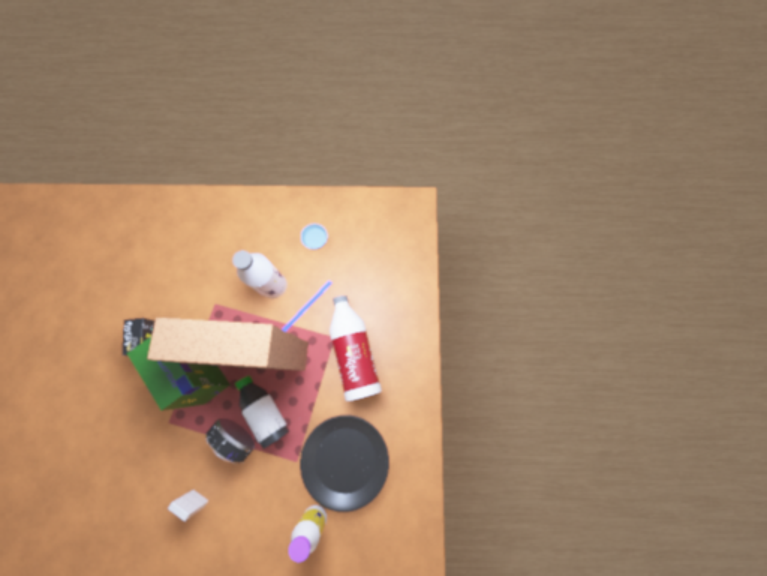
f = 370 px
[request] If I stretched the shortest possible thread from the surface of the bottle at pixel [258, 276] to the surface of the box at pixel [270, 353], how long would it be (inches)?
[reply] 3.3
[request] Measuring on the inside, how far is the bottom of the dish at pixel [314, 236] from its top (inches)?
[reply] 0.6
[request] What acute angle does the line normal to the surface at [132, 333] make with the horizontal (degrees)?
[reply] 90
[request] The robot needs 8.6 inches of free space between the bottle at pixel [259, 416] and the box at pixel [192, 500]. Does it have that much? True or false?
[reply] False.
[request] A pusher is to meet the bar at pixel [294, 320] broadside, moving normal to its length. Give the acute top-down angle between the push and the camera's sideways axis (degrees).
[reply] 43
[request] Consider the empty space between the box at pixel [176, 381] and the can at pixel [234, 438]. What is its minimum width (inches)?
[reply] 1.9
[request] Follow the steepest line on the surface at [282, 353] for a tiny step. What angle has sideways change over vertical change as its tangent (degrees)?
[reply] 0
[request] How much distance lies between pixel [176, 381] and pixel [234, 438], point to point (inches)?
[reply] 5.5
